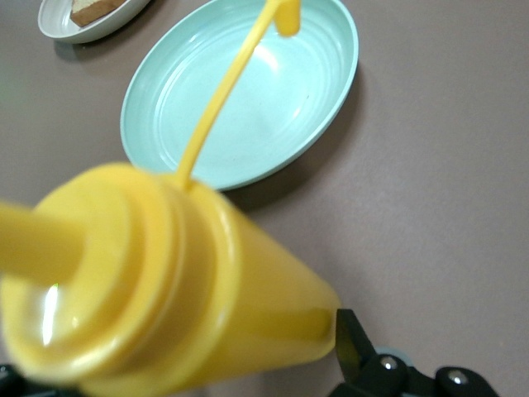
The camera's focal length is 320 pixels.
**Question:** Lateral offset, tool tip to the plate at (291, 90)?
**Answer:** 3.1 cm to the right

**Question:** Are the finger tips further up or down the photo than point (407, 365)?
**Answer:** Up

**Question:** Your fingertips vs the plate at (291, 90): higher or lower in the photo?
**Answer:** Lower

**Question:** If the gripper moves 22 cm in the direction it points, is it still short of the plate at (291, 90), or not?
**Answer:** No

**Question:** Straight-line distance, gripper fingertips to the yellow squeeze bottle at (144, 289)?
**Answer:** Around 12.5 cm

